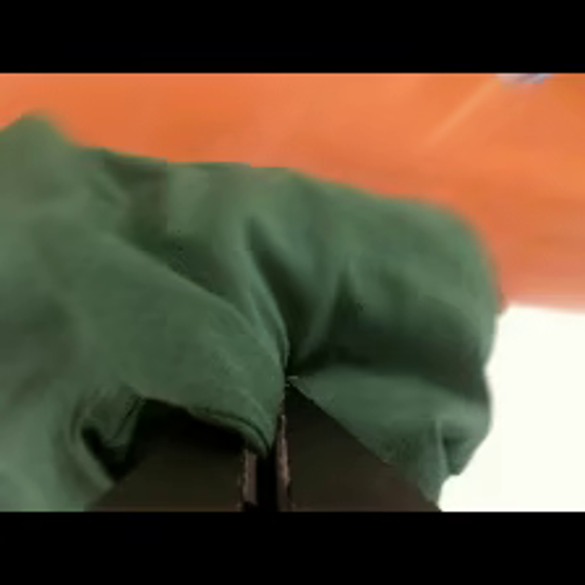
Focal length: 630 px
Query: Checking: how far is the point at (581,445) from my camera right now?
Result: The range from the camera to the point at (581,445) is 66.2 centimetres.
